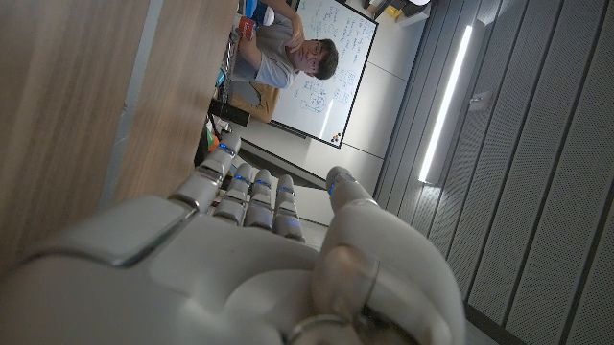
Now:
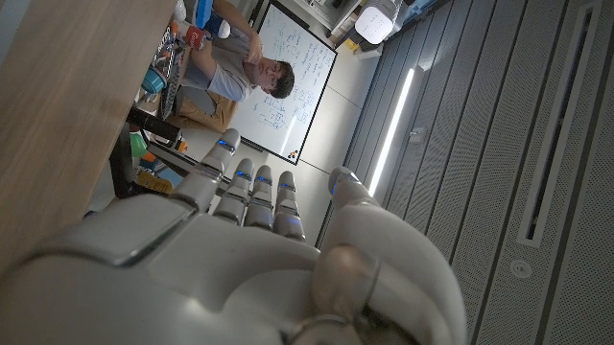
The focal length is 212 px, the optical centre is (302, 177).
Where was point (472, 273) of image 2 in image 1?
[559, 258]
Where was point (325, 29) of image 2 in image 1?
[362, 0]
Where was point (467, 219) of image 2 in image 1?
[551, 196]
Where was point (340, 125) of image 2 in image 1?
[383, 102]
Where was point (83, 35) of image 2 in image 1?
[186, 39]
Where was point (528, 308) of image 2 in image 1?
out of view
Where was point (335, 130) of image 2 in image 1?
[378, 109]
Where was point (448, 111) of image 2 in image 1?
[521, 70]
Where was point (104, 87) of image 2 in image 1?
[195, 86]
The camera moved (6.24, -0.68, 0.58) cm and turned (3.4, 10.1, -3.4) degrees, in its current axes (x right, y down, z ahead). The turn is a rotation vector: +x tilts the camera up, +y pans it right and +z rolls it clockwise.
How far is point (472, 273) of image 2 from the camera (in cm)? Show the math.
Match in image 1: (559, 258)
Lens distortion: small, but non-square pixels can throw off triangulation
Depth by eye: about 116.8 cm
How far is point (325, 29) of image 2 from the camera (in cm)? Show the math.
Match in image 1: (362, 0)
Lens distortion: small, but non-square pixels can throw off triangulation
Depth by eye: about 228.6 cm
